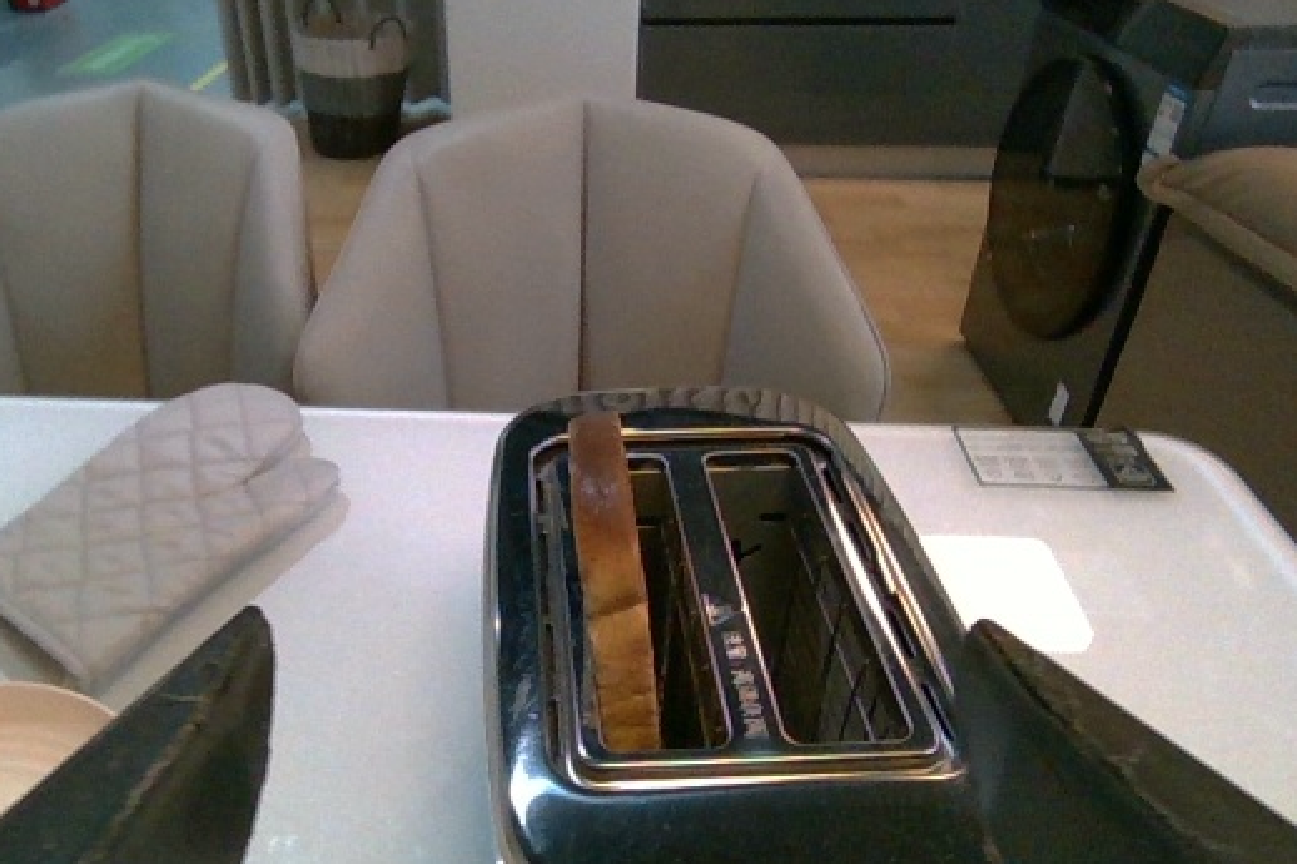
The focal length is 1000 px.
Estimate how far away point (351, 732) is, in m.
0.526
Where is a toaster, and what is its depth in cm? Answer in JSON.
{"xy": [742, 802], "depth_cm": 26.7}
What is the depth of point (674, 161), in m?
0.892
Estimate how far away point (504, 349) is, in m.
0.923
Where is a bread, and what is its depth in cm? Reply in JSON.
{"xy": [609, 577], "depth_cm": 31.4}
